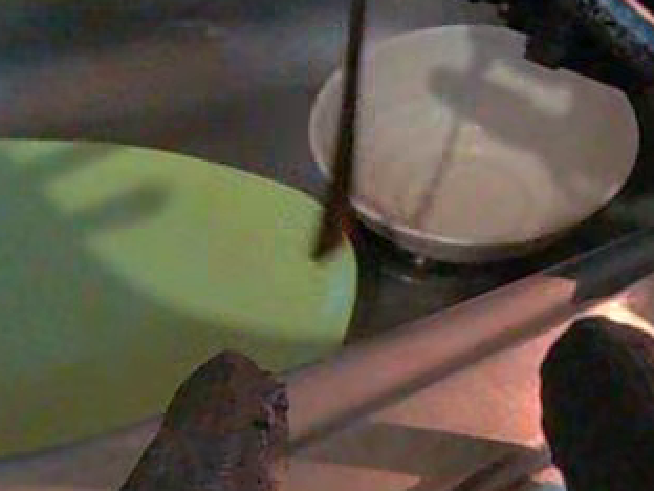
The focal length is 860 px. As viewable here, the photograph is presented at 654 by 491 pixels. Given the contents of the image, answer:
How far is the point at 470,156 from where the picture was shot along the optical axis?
0.368m

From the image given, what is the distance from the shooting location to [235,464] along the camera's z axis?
0.077 m

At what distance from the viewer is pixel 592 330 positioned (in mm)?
94

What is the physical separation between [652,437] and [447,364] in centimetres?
5.4

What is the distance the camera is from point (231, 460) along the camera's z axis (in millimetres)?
78

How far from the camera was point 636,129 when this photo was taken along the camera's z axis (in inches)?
13.73

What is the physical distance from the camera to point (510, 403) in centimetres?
12.2

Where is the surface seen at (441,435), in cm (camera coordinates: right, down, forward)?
(1.6, 2.7, 11.7)

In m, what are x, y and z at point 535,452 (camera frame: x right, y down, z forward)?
(0.029, 0.029, 0.116)

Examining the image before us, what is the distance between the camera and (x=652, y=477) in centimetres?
7.5

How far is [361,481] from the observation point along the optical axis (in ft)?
0.368

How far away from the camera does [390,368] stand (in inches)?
5.07

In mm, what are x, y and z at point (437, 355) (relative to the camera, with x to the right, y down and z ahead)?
(17, 17, 132)
